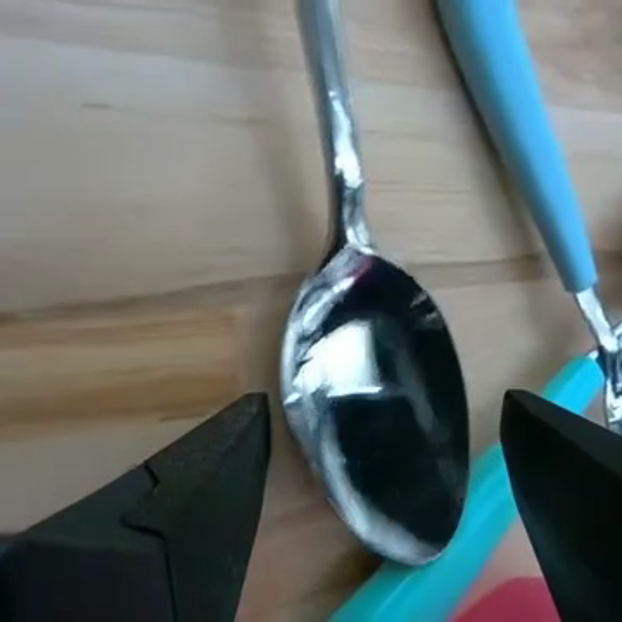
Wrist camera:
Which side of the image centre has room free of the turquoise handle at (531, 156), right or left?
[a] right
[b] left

b

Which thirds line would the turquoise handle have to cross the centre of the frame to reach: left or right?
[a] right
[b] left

b

